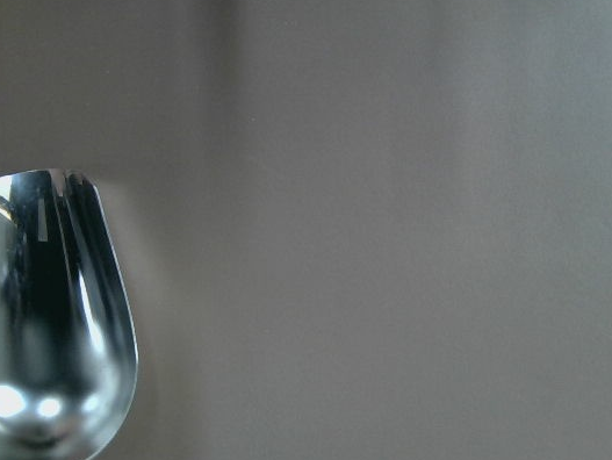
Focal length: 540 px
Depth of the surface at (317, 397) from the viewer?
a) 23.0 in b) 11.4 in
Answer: b) 11.4 in
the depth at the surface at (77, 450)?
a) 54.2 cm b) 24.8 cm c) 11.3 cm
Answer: b) 24.8 cm
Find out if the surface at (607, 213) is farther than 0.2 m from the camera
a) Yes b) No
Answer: a) Yes
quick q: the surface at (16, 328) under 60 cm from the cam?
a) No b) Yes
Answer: b) Yes
